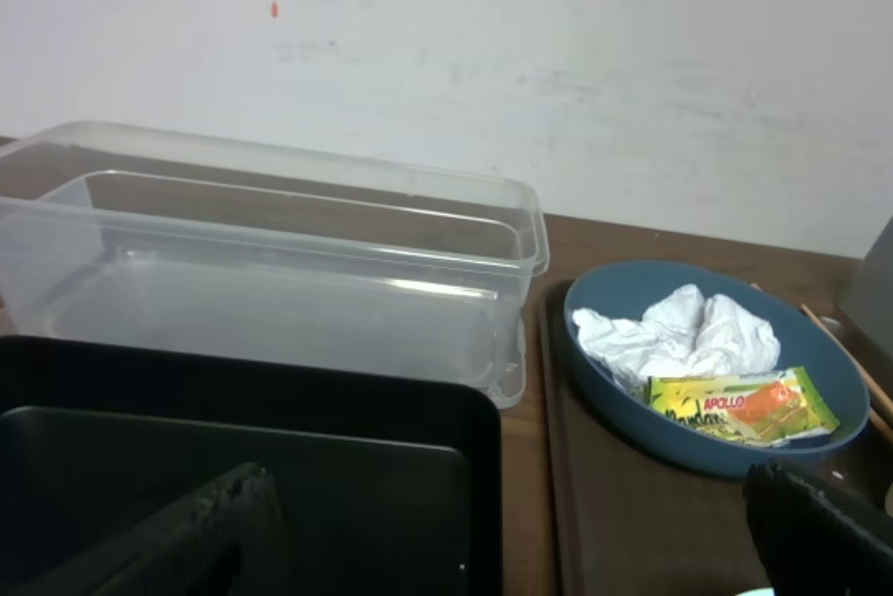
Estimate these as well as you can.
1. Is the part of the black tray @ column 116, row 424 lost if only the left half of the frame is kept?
no
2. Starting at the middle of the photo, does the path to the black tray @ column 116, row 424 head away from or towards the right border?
away from
